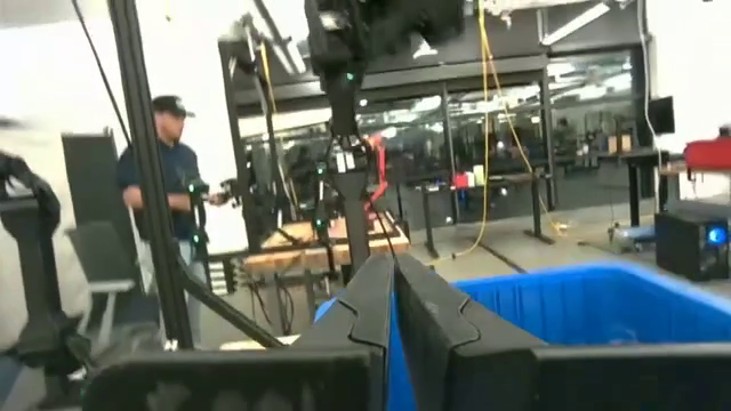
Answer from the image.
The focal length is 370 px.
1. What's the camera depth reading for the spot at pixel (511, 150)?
4.56 m
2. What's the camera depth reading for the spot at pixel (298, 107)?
4.38 m
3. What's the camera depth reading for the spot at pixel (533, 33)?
4.45 m
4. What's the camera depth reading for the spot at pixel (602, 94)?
4.43 m
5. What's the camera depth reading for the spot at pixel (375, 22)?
0.32 m
